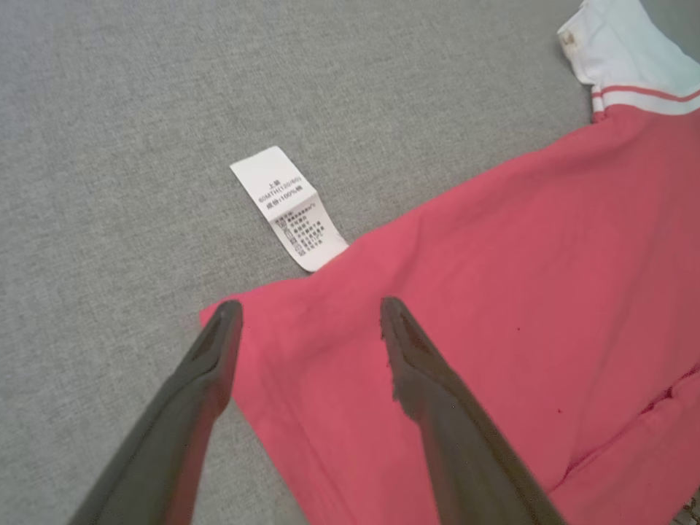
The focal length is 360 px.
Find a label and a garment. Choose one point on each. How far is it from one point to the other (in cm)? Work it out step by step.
Label: at (289, 208), depth ≈ 15.7 cm
Garment: at (500, 292), depth ≈ 17.4 cm
Offset across the image ≈ 10.9 cm
Depth offset = 17.4 - 15.7 = 1.7 cm
Straight-line distance = sqrt(offset across the image^2 + depth offset^2) = sqrt(10.9^2 + 1.7^2) = 11.0 cm
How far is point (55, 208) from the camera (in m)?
0.14
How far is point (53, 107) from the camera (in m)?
0.15
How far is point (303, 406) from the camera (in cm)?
14.7
